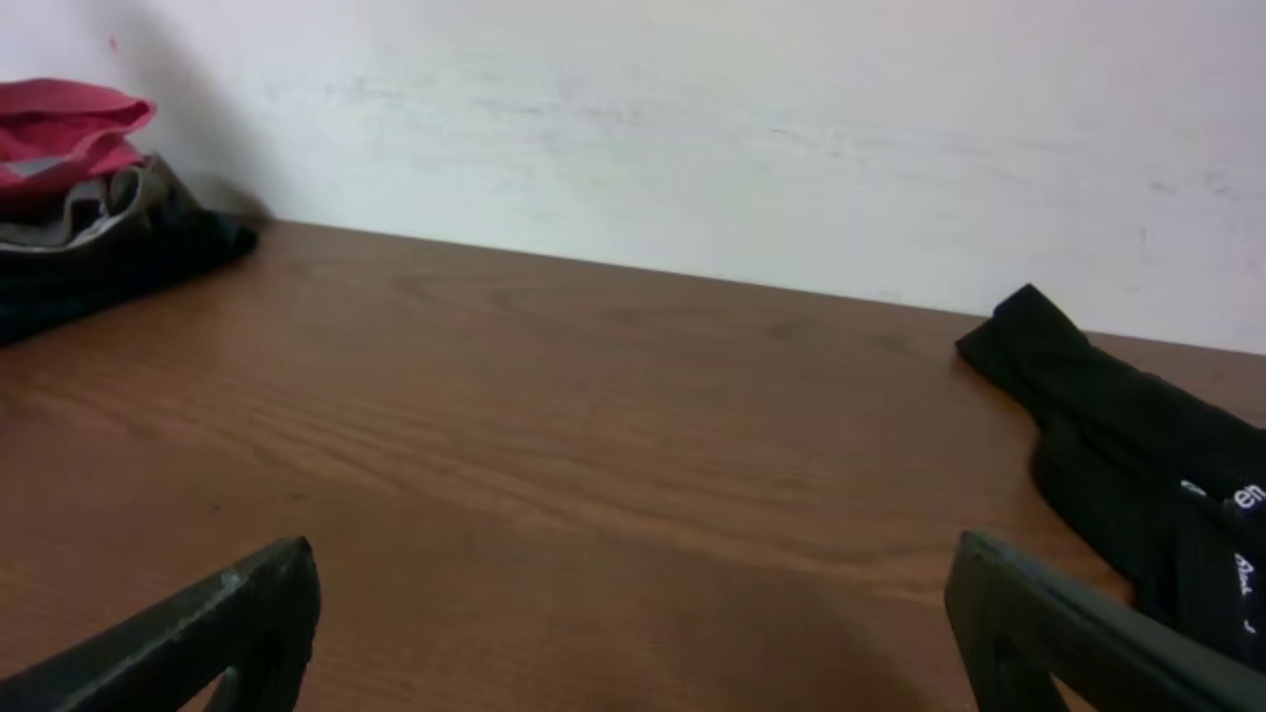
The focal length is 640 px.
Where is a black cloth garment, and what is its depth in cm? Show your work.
Position in the image: (129, 238)
Opposite edges: (89, 185), (130, 297)
Apparent size = √((130 − 89)² + (297 − 185)²) = 119 px
Physical size ≈ 8.9 cm
Depth = focal length × physical size ÷ apparent size = 640 × 8.9 ÷ 119 = 47.9 cm
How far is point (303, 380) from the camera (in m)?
0.431
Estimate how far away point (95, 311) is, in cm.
49.6
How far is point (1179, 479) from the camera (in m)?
0.360
